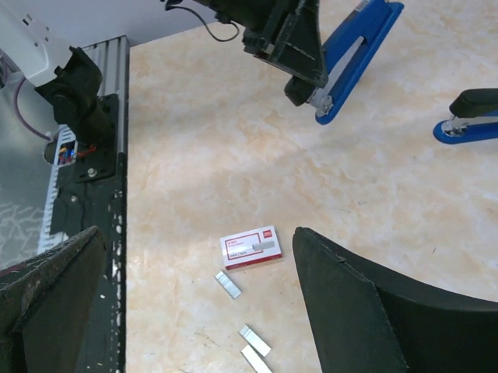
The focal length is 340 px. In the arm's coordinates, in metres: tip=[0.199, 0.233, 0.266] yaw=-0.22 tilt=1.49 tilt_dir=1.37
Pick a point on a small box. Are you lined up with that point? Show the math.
Small box: pixel (251, 246)
Where the gripper would land if it went straight down: (251, 347)
Error right in the image ≈ 0.009 m
Error up in the image ≈ 0.108 m
Image right, in the arm's axes = (cos(yaw), sin(yaw)) = (cos(-0.22), sin(-0.22)) = (0.976, -0.218)
Image up, in the arm's axes = (-sin(yaw), cos(yaw)) = (0.218, 0.976)
Move = error right · image right + error up · image up = 0.009 · (0.976, -0.218) + 0.108 · (0.218, 0.976) = (0.032, 0.103) m
New position = tip + move = (0.199, 0.233) + (0.032, 0.103) = (0.231, 0.336) m
Length of the move = √(0.032² + 0.103²) = 0.108 m
Lined up (within 0.02 m)? 0.108 ≥ 0.02, so no
